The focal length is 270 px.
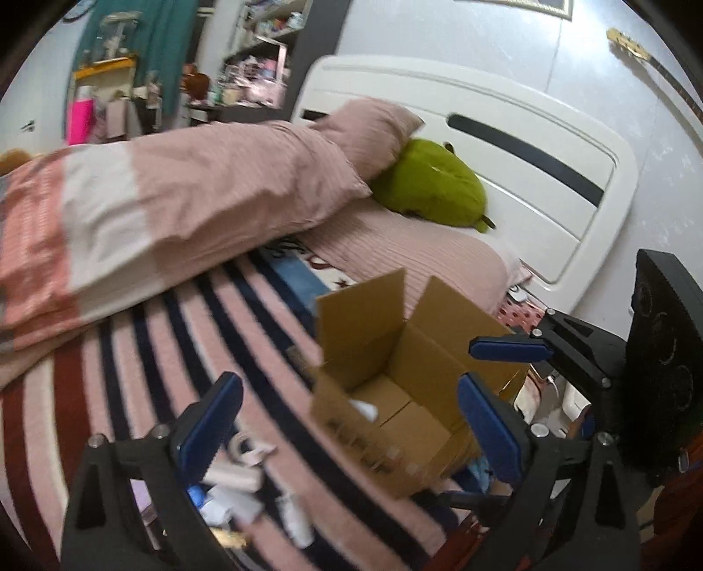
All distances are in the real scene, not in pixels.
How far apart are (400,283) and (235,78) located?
165.2 cm

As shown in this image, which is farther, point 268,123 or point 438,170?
point 438,170

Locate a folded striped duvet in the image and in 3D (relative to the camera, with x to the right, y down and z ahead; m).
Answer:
(153, 211), at (-0.320, -0.141, 0.336)

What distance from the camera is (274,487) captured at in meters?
0.23

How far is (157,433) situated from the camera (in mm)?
62

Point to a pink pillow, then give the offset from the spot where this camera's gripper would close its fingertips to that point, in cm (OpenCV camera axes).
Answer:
(369, 127), offset (4.2, -41.8, 39.0)

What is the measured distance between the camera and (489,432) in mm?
81

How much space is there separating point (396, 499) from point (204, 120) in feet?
6.26

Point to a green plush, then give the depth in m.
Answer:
(433, 184), 0.614 m

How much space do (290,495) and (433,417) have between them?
0.737ft

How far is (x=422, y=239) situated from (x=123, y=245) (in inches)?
23.45

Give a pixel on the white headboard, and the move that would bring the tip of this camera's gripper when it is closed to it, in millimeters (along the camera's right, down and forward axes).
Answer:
(505, 153), offset (450, -451, 476)

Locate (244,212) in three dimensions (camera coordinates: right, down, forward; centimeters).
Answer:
(-18.7, -15.0, 43.4)

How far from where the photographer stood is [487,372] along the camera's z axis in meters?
0.27

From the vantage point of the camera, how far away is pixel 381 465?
9.21 inches

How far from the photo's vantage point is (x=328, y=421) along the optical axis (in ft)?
0.92

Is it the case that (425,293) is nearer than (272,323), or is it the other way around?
(425,293)

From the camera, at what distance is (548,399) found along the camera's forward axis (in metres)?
0.45

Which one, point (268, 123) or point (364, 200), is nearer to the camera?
point (268, 123)

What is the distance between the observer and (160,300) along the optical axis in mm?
396

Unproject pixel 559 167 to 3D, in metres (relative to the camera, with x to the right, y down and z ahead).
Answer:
(0.571, -0.355, 0.506)
